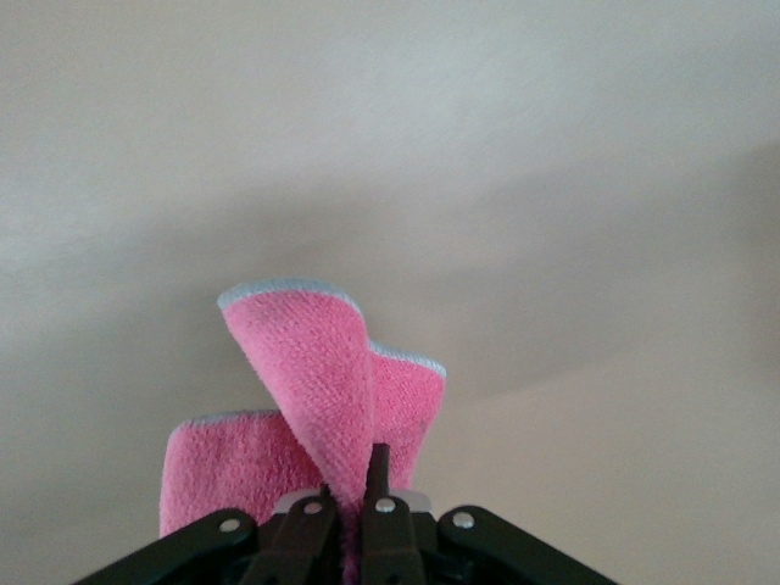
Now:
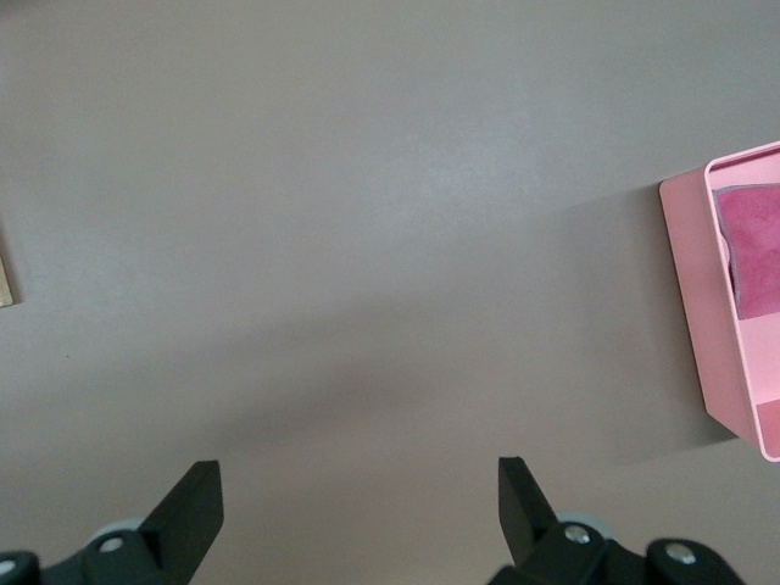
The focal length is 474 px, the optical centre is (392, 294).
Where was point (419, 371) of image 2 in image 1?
[513, 410]
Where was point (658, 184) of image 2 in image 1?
out of view
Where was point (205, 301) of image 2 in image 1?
[159, 327]
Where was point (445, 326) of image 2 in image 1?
[554, 342]
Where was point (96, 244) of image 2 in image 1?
out of view
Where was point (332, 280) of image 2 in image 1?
[374, 282]
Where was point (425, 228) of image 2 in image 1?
[530, 188]
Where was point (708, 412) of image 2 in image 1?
out of view
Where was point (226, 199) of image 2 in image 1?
[175, 147]
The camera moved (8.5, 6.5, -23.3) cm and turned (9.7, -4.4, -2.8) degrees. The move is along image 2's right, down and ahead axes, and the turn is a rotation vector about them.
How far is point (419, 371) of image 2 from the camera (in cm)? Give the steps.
Match in image 1: (513, 410)
Lens distortion: small
With the camera's turn undone = (513, 410) rotated by (-9.7, 4.4, 2.8) degrees = (553, 511)
Disparity in y = 511 - 371 = 140 px
Pixels from centre = 511 - 294 = 217 px
Depth = (focal length × move down - pixels from centre × move ahead) / disparity = (474 × 6.5 - 217 × (-23.3)) / 140 = (3081 - (-5056.1)) / 140 = 8137.1 / 140 = 58.1 cm
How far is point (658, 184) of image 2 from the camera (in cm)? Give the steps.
Match in image 1: out of view, so can't triangulate
Depth ≈ 55.3 cm
